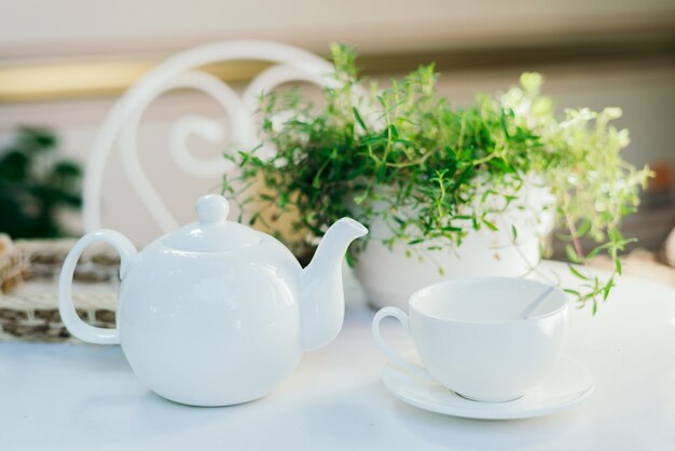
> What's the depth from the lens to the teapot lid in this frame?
98.2 cm.
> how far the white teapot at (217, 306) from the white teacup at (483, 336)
19.0 cm.
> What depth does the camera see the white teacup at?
90.9 cm.
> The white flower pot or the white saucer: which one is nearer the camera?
The white saucer.
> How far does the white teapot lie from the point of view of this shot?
94.5 cm.
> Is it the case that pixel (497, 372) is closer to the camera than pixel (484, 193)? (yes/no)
Yes.
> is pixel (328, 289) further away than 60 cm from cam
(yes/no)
Yes.
